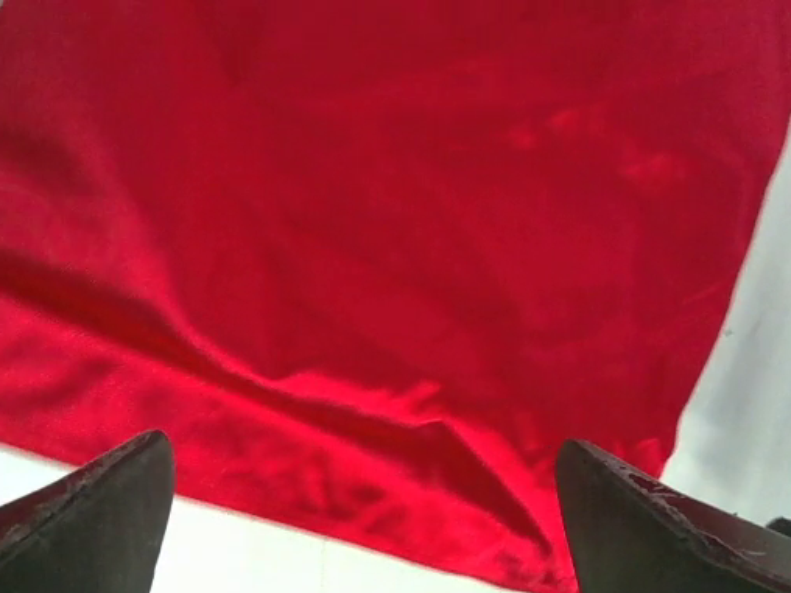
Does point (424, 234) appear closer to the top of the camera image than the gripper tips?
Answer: Yes.
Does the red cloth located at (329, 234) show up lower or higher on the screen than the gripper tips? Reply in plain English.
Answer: In the picture, the red cloth located at (329, 234) appears higher than the gripper tips.
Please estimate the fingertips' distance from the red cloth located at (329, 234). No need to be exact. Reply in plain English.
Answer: I estimate 14 cm.
